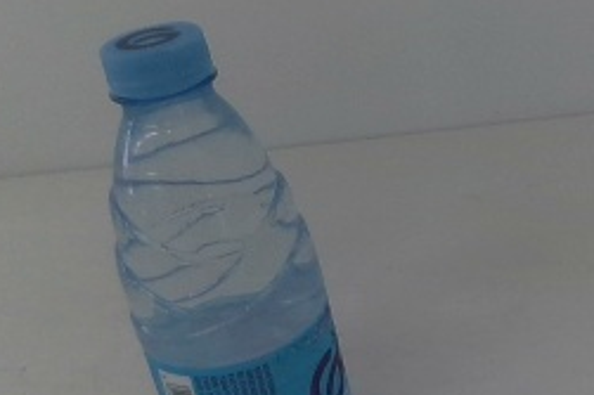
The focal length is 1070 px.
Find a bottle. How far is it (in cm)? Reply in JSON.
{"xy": [218, 268], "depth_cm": 34.0}
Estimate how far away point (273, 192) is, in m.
0.353
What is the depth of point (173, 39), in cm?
32.5
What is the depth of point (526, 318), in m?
0.464
